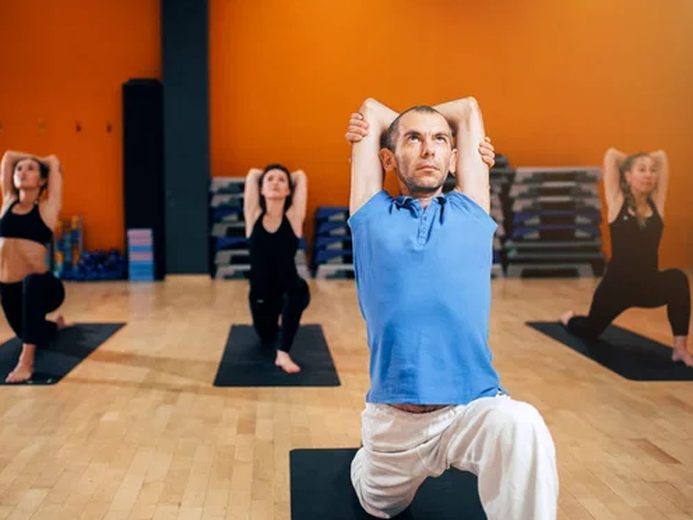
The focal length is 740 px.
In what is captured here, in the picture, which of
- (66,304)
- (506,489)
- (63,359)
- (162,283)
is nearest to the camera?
(506,489)

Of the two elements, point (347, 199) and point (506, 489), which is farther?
point (347, 199)

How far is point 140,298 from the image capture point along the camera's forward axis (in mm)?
5908

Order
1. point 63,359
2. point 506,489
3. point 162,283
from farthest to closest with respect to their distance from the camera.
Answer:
point 162,283 > point 63,359 > point 506,489

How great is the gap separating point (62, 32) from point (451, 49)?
389 cm

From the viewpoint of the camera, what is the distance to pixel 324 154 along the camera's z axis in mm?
7549

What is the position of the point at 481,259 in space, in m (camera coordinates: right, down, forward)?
(0.31, 0.00, 1.70)

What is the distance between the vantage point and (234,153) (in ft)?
24.5

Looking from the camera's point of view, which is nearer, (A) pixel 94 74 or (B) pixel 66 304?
(B) pixel 66 304

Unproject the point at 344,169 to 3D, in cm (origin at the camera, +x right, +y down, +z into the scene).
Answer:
(-2, -93, 760)

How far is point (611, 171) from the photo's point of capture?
3954 millimetres

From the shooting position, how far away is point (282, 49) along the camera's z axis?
7391mm

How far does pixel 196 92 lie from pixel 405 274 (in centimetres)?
586

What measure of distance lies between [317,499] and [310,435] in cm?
64

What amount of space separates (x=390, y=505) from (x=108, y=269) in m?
5.69

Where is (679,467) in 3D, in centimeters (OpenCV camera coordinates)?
(109, 68, 244)

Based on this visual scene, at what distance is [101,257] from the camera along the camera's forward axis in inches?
279

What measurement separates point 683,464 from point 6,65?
693 cm

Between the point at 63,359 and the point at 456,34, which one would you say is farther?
the point at 456,34

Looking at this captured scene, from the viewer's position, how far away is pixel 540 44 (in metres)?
7.65

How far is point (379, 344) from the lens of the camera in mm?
1680

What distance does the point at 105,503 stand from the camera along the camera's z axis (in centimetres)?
209

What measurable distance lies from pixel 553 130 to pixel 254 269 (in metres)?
4.79
